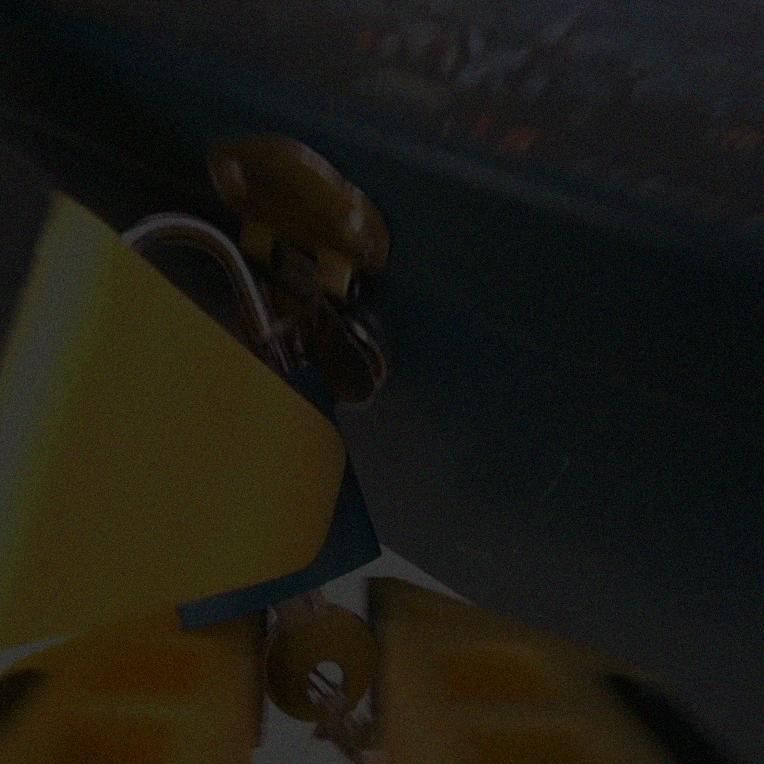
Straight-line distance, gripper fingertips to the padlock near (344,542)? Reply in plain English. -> Straight-line range from the fingertips to the padlock near (344,542): 2.4 cm.
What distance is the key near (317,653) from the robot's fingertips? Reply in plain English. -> The separation between the fingertips and the key near (317,653) measures 1.9 cm.
